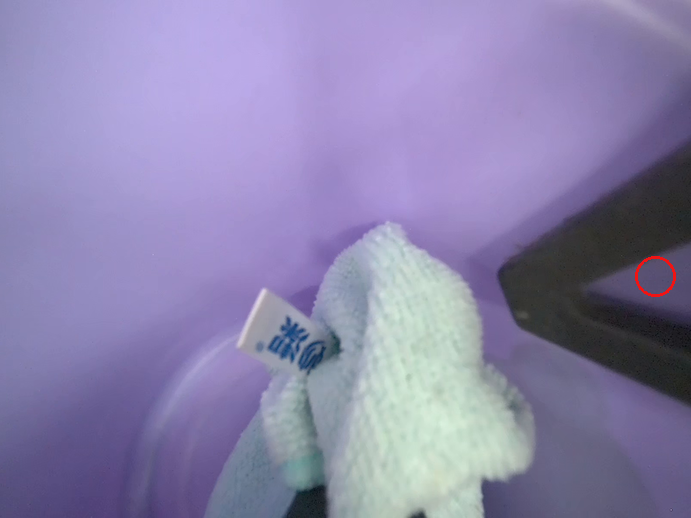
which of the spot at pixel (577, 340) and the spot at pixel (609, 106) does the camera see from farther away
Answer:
Of the spot at pixel (577, 340) and the spot at pixel (609, 106), the one farther from the camera is the spot at pixel (577, 340).
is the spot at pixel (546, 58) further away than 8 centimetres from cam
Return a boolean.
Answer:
false
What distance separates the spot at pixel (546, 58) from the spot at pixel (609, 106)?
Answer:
Taking depth into account, the spot at pixel (546, 58) and the spot at pixel (609, 106) are 1.2 centimetres apart.
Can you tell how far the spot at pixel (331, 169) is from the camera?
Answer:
Relative to the camera, the spot at pixel (331, 169) sits at a depth of 6.3 centimetres.
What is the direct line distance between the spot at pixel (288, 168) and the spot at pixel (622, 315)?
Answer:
The spot at pixel (288, 168) and the spot at pixel (622, 315) are 7.7 centimetres apart.
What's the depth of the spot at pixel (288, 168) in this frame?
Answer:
Seen from the camera, the spot at pixel (288, 168) lies at a depth of 6.2 centimetres.
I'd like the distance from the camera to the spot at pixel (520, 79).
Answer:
The spot at pixel (520, 79) appears at a camera distance of 4.4 centimetres.
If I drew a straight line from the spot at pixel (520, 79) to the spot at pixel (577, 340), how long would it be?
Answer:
The 3D distance between the spot at pixel (520, 79) and the spot at pixel (577, 340) comes to 5.5 centimetres.
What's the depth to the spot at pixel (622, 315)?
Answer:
Along the camera's viewing axis, the spot at pixel (622, 315) is 5.9 centimetres out.
